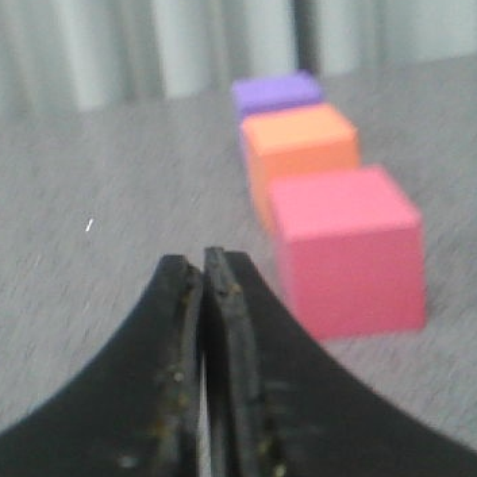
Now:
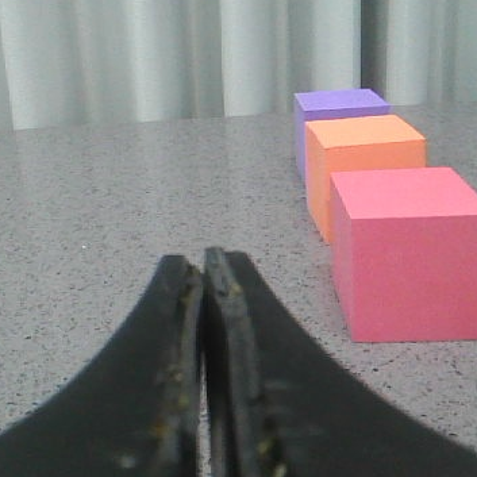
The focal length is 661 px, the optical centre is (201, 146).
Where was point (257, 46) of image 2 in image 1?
[193, 26]
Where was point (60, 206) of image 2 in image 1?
[9, 214]
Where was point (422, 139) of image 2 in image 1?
[354, 133]
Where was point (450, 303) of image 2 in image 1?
[388, 299]
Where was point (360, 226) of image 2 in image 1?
[298, 238]
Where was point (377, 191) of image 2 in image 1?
[315, 197]
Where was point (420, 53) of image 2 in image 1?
[352, 22]
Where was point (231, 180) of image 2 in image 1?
[178, 171]
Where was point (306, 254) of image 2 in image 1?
[253, 250]
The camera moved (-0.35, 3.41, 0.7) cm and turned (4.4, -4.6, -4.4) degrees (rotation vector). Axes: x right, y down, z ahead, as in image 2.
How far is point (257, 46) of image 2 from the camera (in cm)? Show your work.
Match in image 1: (193, 26)
Lens distortion: small
Corrected for the turn = (193, 26) rotated by (-4.4, 4.6, 4.4) degrees = (253, 79)
Disparity in y = 79 - 46 = 33 px
Pixels from centre = 79 - 146 = -67 px
Depth = (focal length * move down - pixels from centre * move ahead) / disparity = (661 * 3.41 - (-67) * 0.7) / 33 = (2254.01 - (-46.9)) / 33 = 2300.91 / 33 = 69.7 cm
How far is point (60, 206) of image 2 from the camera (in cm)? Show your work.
Match in image 1: (9, 214)
Lens distortion: small
Corrected for the turn = (9, 214) rotated by (-4.4, 4.6, 4.4) degrees = (57, 251)
Disparity in y = 251 - 206 = 45 px
Pixels from centre = 251 - 146 = 105 px
Depth = (focal length * move down - pixels from centre * move ahead) / disparity = (661 * 3.41 - 105 * 0.7) / 45 = (2254.01 - 73.5) / 45 = 2180.51 / 45 = 48.5 cm
